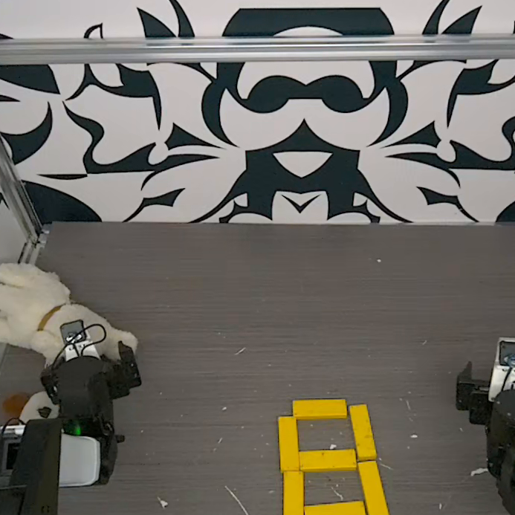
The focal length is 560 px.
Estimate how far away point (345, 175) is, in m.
1.172
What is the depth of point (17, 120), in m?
1.057
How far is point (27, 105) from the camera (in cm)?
103.6
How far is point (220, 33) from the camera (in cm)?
94.2
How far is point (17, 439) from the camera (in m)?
0.536
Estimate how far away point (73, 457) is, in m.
0.618
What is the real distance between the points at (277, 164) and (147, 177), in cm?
27.3
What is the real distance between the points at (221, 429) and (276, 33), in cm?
67.2
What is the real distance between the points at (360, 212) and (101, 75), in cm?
59.7
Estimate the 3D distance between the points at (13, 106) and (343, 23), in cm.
61.7
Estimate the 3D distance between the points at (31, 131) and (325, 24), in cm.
59.1
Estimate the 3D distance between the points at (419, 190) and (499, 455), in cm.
64.7
